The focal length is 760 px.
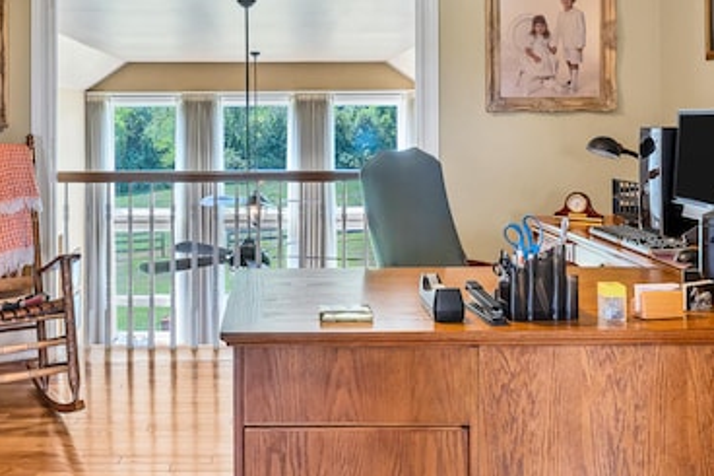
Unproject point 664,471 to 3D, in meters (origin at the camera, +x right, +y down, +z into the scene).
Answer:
(0.59, 0.45, 1.58)

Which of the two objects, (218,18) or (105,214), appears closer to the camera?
(105,214)

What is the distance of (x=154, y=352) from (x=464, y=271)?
6.78ft

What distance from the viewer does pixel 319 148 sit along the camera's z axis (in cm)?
873

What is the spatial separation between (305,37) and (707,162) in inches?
216

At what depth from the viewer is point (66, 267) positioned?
3053 mm

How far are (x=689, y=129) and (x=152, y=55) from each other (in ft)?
21.8

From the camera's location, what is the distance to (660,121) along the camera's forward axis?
12.1 ft

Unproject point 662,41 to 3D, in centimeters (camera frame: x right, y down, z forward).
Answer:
(142, -92, 365)

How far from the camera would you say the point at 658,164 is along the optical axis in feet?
9.17

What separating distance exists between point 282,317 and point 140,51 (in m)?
6.95

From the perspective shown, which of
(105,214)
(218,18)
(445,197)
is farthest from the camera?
(218,18)

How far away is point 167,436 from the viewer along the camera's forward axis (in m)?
2.78

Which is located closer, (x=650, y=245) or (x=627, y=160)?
(x=650, y=245)

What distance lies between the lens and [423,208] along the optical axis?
3.15 metres

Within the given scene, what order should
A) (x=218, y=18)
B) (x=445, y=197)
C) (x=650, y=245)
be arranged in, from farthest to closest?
1. (x=218, y=18)
2. (x=445, y=197)
3. (x=650, y=245)

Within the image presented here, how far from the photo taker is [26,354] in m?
3.55

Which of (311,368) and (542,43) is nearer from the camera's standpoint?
(311,368)

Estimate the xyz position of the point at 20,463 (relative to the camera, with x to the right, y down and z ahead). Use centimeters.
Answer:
(-114, 76, 252)

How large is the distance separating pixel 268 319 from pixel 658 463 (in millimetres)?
812

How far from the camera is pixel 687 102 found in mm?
3484

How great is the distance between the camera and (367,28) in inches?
279

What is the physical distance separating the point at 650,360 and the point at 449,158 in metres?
2.17
